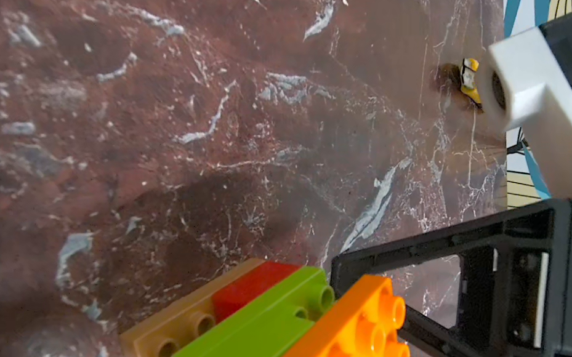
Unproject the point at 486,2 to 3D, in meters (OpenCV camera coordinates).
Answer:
(0.212, -0.172, 0.466)

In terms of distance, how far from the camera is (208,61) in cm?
16.3

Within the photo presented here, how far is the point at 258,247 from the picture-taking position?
181 millimetres

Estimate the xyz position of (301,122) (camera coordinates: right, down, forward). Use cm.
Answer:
(0.7, -2.4, 20.8)

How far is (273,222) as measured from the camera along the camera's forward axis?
0.621 feet

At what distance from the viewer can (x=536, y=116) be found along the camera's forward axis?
18.1 cm

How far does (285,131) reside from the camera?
0.650 feet

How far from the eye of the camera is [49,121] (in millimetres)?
117

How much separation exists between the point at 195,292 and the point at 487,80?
155 mm

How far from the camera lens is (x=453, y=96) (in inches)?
15.20

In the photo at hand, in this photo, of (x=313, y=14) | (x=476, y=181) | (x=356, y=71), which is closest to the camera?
(x=313, y=14)

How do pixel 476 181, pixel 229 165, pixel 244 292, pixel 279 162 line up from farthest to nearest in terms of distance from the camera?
pixel 476 181 → pixel 279 162 → pixel 229 165 → pixel 244 292

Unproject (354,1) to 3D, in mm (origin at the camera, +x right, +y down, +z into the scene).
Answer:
(39, -94, 251)

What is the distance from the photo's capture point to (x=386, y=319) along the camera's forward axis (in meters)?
0.12

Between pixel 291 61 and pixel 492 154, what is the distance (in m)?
0.38

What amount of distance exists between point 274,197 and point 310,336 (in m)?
0.09

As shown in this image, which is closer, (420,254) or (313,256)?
(420,254)

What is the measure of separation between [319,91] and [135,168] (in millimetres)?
115

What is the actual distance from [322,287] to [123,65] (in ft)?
0.31

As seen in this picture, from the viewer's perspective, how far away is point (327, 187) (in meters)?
0.23

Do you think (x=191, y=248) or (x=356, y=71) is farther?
(x=356, y=71)

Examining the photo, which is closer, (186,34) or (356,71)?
(186,34)
